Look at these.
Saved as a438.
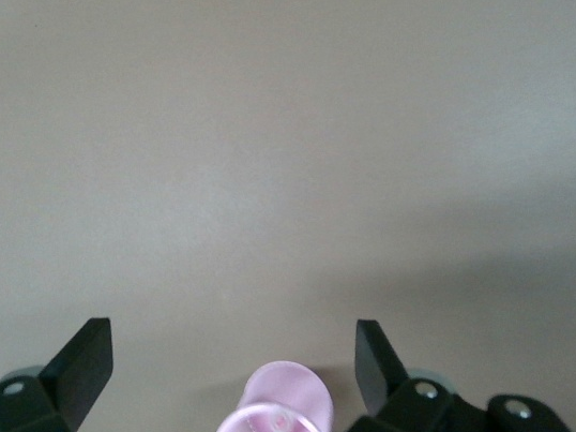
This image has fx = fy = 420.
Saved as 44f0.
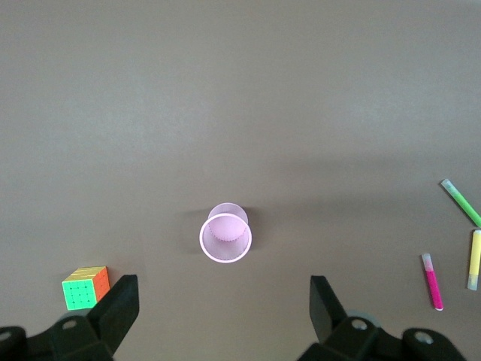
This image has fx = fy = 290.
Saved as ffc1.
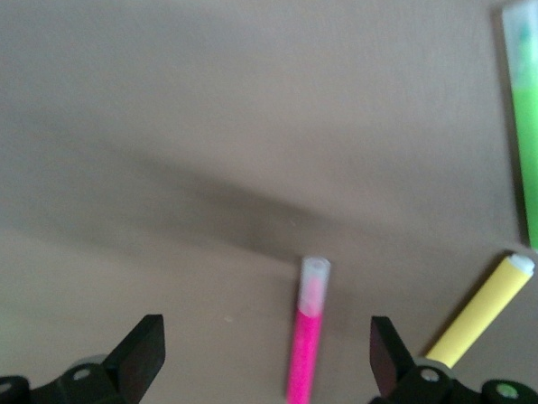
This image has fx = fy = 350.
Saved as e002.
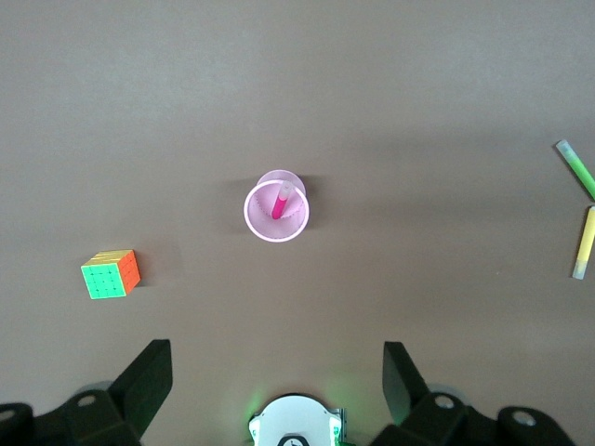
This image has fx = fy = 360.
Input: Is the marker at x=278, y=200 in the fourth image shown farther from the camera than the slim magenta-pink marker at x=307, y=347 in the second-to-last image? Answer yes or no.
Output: yes
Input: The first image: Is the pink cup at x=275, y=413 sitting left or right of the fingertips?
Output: right
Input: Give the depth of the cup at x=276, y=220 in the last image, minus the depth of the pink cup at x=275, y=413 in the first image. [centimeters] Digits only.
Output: 28.8
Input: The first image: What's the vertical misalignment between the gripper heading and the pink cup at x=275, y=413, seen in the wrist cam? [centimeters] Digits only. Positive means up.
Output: -11.1
